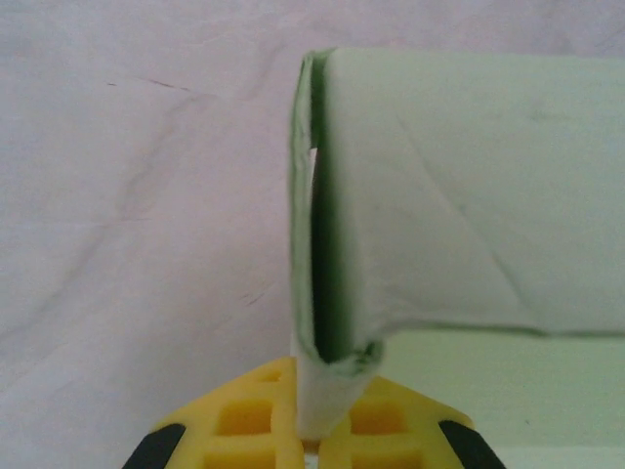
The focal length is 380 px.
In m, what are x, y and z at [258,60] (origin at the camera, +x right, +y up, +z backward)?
(-0.026, 0.093, -0.203)

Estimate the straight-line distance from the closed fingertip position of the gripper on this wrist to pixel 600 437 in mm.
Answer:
103

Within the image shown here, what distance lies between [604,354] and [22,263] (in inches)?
8.48

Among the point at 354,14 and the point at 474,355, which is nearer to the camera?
the point at 474,355

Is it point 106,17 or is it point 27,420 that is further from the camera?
point 106,17

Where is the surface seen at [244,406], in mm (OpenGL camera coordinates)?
(-11, -31, -70)

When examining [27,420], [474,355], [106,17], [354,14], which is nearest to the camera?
[474,355]

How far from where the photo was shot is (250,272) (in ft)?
0.619

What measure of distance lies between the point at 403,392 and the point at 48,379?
6.16 inches

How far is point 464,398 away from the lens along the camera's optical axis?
0.115 m

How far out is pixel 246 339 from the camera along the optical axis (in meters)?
0.184

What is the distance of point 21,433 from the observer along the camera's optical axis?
0.154 meters

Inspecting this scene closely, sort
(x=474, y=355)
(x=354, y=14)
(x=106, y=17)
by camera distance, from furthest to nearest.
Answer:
(x=354, y=14) > (x=106, y=17) > (x=474, y=355)

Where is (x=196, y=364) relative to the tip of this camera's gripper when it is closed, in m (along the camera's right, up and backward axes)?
(-0.052, -0.024, -0.084)

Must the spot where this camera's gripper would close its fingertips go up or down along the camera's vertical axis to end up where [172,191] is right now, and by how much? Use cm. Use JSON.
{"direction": "up", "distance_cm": 5.6}

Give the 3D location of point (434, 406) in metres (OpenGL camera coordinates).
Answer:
(0.022, -0.030, -0.067)

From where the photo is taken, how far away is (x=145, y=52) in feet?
0.611

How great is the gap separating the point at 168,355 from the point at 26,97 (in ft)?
0.431

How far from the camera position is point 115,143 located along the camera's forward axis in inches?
6.99

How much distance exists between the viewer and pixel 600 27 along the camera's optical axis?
28.7 centimetres

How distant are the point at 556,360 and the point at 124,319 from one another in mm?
166

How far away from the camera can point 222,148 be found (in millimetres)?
192

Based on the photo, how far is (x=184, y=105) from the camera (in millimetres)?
189

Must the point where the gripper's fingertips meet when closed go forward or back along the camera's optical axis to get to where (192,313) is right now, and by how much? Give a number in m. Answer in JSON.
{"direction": "forward", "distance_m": 0.086}

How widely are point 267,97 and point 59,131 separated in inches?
3.91

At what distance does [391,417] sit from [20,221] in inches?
6.73

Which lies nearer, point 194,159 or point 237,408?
point 237,408
